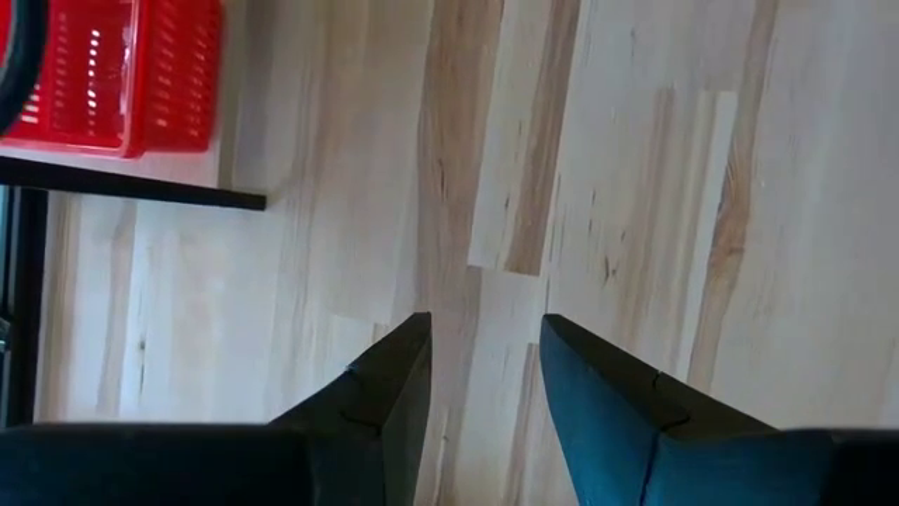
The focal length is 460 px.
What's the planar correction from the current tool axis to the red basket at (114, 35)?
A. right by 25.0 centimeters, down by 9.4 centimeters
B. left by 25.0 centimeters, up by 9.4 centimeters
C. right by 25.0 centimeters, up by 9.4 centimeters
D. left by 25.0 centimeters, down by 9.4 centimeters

B

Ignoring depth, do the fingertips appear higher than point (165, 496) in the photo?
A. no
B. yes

B

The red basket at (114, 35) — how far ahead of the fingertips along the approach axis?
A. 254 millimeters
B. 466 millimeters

A

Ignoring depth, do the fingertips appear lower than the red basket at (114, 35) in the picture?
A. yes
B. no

A

